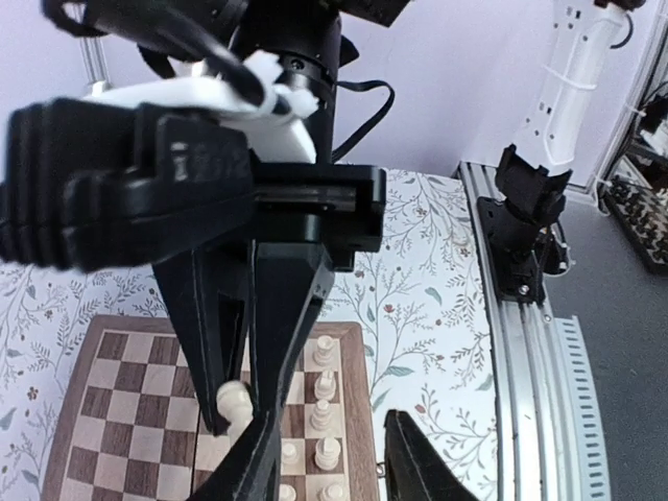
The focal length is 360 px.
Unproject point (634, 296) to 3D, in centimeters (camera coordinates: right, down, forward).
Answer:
(45.1, 7.6, 39.5)

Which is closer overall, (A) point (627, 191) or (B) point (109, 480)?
(B) point (109, 480)

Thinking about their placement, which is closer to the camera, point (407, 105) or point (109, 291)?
point (109, 291)

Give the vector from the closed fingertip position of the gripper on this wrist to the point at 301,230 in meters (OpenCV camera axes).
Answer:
(-0.010, -0.057, 0.017)

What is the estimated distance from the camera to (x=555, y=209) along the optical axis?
0.355 meters

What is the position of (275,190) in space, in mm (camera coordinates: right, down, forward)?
(-19, -18, 116)

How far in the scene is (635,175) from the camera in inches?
25.16

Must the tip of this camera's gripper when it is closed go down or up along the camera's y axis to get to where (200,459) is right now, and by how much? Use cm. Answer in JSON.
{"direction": "down", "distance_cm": 11.7}

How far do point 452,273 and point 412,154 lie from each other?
278mm

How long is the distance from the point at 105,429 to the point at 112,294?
0.179 metres

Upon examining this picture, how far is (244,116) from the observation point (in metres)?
0.066

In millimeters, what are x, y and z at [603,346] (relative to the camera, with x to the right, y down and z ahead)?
(337, 124, 340)

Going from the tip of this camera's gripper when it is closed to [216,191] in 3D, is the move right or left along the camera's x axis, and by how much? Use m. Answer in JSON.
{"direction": "left", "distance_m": 0.020}

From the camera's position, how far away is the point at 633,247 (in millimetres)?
475

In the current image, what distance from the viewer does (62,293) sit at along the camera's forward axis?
36.3 cm

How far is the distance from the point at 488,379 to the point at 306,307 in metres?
0.288

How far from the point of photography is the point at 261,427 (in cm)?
8.1

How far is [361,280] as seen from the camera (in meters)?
0.409

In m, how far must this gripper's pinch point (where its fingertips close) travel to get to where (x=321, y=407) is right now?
0.196

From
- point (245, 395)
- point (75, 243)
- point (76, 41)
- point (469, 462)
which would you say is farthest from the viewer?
point (76, 41)

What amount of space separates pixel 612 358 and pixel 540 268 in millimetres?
153

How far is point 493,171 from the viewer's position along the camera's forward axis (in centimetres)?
60.6

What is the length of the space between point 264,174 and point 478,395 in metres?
0.307

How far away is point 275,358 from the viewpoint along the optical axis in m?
0.113

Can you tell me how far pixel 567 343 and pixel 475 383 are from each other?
0.138 meters

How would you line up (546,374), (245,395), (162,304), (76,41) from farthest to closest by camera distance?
(76,41), (162,304), (546,374), (245,395)

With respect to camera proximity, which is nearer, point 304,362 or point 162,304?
point 304,362
